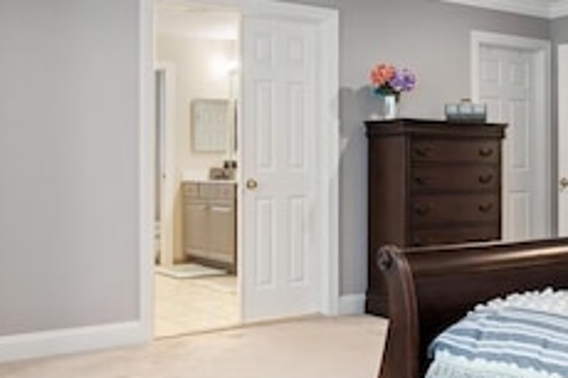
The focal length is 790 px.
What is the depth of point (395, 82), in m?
5.641
